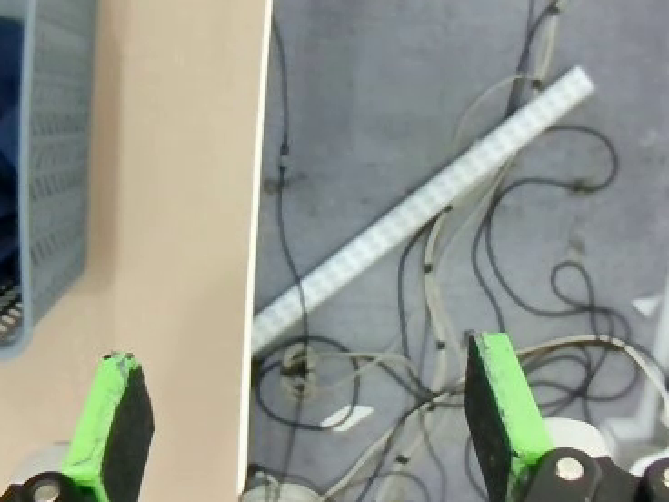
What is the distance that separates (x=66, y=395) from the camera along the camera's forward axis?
46.7 centimetres

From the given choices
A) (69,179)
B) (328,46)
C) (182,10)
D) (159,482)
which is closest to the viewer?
(69,179)

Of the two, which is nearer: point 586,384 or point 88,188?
point 88,188

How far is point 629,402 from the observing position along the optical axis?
1.492 m

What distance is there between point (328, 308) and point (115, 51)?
103.6 centimetres

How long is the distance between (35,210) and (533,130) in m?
1.173

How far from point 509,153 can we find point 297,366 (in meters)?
0.640

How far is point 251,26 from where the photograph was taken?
0.423 m

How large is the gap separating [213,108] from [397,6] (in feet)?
3.195

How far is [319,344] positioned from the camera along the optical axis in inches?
56.34

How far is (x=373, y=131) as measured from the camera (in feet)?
4.418

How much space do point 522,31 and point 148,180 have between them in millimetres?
1097

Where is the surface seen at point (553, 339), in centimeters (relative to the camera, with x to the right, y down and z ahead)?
(49.6, 20.1, 144.9)

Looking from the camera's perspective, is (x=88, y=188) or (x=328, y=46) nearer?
(x=88, y=188)

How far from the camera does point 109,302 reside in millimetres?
454

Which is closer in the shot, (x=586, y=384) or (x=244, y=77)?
(x=244, y=77)

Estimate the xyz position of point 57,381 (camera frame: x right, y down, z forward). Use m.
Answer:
(-0.207, 0.099, 0.464)

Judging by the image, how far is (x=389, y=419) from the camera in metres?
1.473

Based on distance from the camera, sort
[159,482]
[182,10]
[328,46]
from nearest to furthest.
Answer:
[182,10]
[159,482]
[328,46]

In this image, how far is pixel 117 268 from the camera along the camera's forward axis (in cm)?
44.9

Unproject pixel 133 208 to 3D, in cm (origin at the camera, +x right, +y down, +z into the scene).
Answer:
(-13.7, -2.9, 44.2)

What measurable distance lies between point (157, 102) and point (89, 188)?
0.075 metres

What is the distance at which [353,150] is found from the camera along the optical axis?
1.353 m
